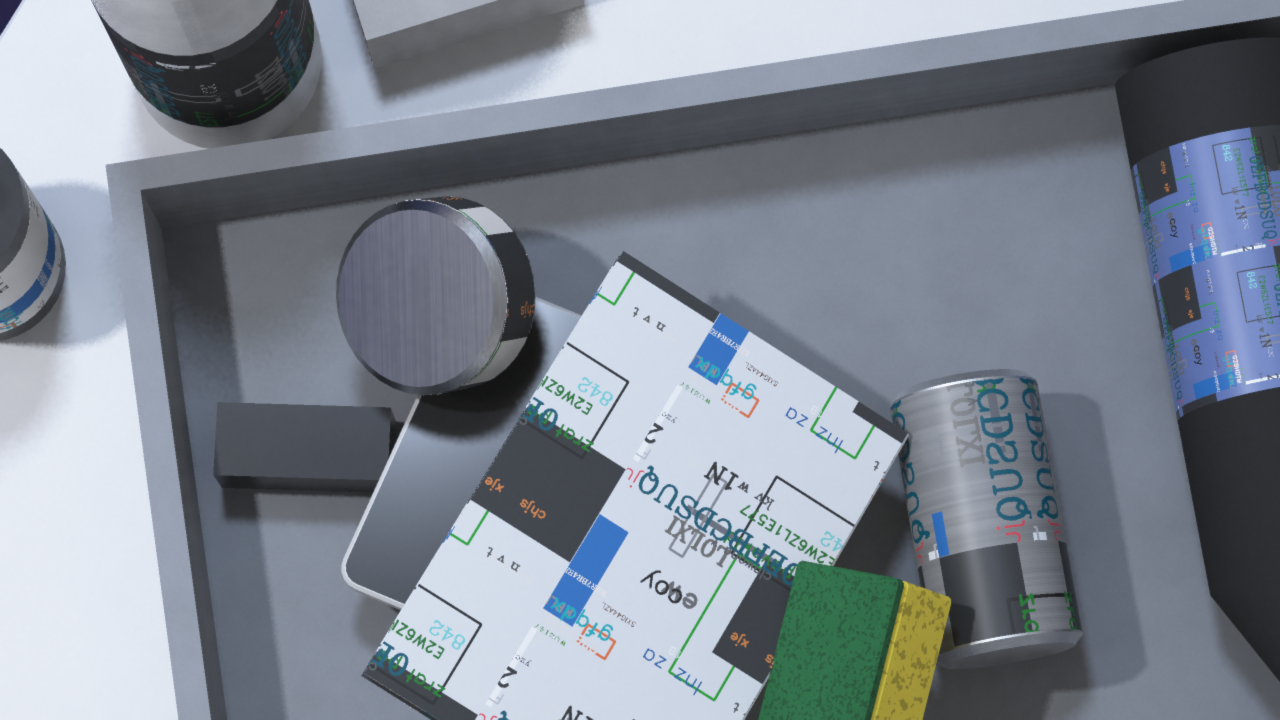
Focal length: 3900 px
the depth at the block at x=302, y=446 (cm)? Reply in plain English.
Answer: I'd say 173 centimetres.
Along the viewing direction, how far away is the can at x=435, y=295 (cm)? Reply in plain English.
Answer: Depth: 168 centimetres.
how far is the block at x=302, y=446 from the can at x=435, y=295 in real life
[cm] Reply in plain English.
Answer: The distance is about 10 centimetres.
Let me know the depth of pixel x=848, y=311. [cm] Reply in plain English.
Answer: I'd say 177 centimetres.
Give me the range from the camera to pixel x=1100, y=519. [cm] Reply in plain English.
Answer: It's about 175 centimetres away.
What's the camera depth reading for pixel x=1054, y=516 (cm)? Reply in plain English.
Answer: The camera is 170 centimetres from pixel x=1054, y=516.
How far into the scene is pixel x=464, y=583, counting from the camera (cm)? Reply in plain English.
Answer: Around 164 centimetres.
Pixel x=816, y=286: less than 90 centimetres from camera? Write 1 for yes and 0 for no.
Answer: 0
